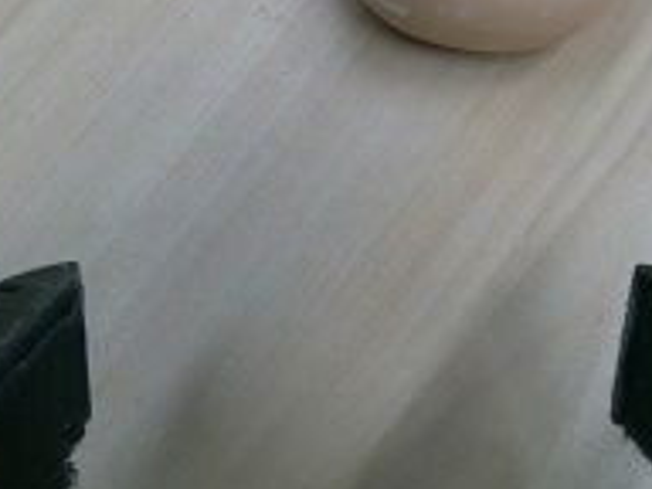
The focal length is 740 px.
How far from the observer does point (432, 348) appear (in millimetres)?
129

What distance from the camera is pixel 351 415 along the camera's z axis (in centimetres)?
12.6

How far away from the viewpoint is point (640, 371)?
0.307 feet

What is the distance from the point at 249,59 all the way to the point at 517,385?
78mm

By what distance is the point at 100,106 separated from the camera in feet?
0.459

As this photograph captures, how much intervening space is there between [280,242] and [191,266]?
0.65 inches

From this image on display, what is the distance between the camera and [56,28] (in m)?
0.144

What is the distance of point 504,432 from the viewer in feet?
0.411

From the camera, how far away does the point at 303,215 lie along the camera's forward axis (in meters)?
0.135

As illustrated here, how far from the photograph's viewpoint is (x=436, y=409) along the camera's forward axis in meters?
0.126

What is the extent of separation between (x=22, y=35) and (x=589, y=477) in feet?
0.436

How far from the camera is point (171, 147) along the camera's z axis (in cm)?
13.8

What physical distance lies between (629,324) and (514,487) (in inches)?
1.64

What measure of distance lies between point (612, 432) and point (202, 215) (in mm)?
81

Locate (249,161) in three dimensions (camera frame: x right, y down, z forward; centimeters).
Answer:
(-1.4, -1.5, 13.7)

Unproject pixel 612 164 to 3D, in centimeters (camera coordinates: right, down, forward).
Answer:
(5.2, -1.5, 13.8)

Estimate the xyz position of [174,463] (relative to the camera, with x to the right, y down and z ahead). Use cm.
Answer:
(-2.6, 3.7, 12.3)

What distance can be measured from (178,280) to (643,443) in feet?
0.258
